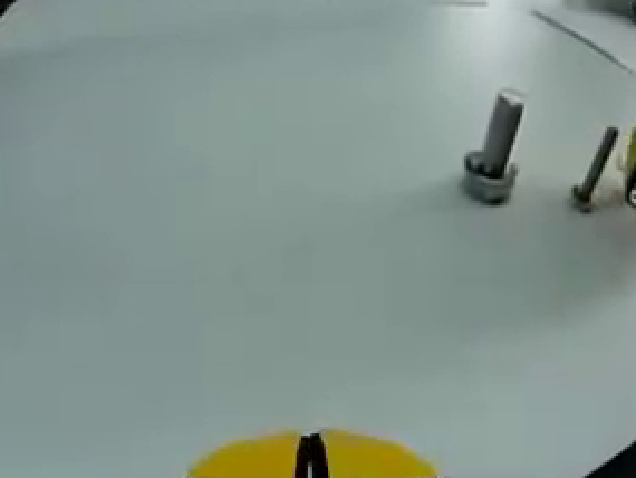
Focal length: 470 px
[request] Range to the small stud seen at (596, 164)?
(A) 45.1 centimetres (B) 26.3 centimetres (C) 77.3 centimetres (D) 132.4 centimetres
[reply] B
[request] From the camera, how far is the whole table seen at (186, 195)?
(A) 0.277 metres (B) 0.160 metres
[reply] A
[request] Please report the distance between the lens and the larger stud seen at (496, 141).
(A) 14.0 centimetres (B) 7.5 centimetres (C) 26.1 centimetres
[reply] C
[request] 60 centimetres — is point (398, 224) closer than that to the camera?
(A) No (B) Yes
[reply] B
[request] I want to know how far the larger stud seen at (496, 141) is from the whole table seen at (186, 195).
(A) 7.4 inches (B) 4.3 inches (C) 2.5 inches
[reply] A
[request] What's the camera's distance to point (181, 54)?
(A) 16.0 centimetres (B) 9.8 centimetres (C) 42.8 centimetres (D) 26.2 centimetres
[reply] C
